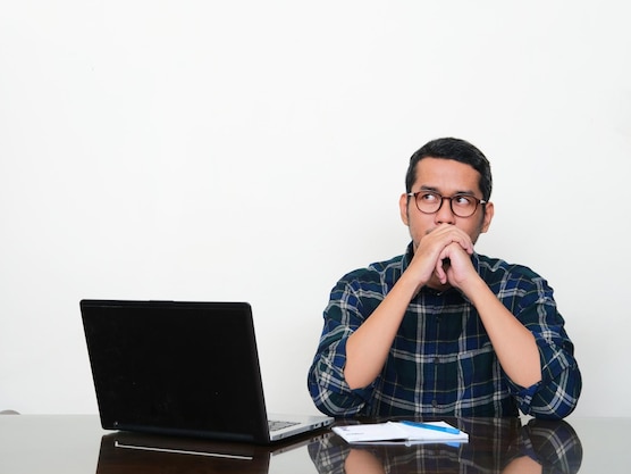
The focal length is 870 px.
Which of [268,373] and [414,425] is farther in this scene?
[268,373]

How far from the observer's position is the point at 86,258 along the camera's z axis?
2917 mm

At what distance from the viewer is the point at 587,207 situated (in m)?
2.83

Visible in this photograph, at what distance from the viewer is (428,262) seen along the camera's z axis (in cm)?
202

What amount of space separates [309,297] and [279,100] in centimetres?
66

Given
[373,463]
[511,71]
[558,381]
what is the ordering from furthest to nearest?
1. [511,71]
2. [558,381]
3. [373,463]

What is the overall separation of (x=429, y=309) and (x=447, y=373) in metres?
0.17

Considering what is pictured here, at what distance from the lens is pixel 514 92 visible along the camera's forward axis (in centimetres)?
285

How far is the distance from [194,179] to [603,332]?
1.44 metres

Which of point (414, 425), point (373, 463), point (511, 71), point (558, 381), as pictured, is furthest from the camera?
point (511, 71)

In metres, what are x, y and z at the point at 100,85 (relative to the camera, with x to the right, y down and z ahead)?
(-0.73, -0.51, 2.92)

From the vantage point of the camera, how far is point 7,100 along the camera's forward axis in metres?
2.94

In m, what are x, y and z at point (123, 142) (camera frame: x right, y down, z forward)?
(-0.65, -0.32, 2.91)

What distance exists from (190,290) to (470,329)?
3.48 feet

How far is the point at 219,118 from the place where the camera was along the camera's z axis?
290cm

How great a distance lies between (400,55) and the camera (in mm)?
2873

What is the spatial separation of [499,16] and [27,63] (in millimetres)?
1590

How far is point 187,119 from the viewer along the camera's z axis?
2.90m

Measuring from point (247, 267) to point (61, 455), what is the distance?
1.49m

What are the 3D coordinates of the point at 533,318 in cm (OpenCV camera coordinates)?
(53, 20, 210)

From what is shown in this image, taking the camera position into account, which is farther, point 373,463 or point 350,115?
point 350,115

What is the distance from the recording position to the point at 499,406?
215cm

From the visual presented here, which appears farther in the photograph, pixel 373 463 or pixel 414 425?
pixel 414 425
